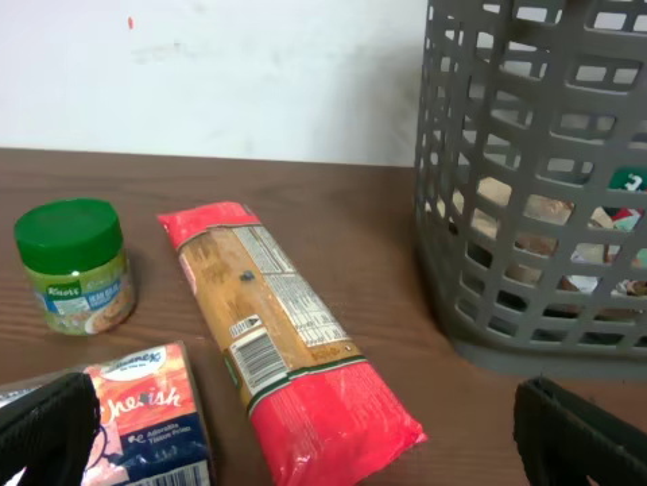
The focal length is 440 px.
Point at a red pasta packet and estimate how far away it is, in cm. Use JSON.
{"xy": [332, 420], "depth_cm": 24.1}
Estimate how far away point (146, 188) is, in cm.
52.7
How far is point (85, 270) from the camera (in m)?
0.29
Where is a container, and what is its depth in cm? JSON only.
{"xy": [577, 89], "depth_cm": 19.2}
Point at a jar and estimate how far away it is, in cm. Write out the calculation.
Location: (68, 230)
Edges: (57, 202), (100, 331)
Size in pixels = √((100 - 57)² + (331 - 202)²) = 136 px
True size ≈ 9.8 cm
Depth = focal length × true size / size in pixels = 440 × 9.8 / 136 = 31.7 cm
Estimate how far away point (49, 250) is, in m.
0.28
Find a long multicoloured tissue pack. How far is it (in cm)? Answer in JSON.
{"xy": [151, 451], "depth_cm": 19.9}
